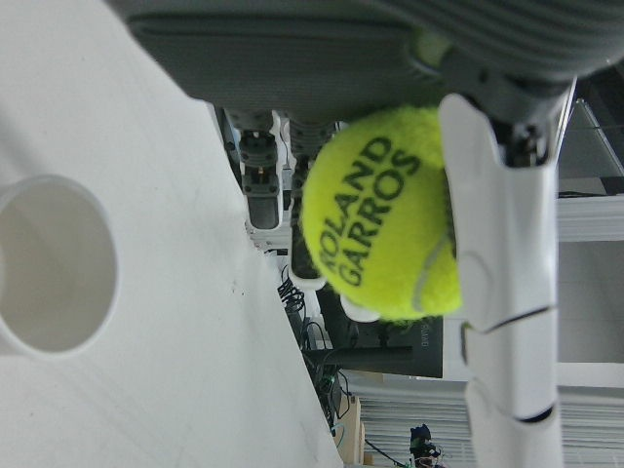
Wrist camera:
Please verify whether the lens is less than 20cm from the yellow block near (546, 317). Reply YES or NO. This image doesn't seem to have a yellow block in it.
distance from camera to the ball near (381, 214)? Seen from the camera, the ball near (381, 214) lies at a depth of 10.0cm.
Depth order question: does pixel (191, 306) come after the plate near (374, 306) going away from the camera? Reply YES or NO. I can't find the plate in this picture.
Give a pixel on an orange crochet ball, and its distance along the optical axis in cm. This photo doesn't show any orange crochet ball.
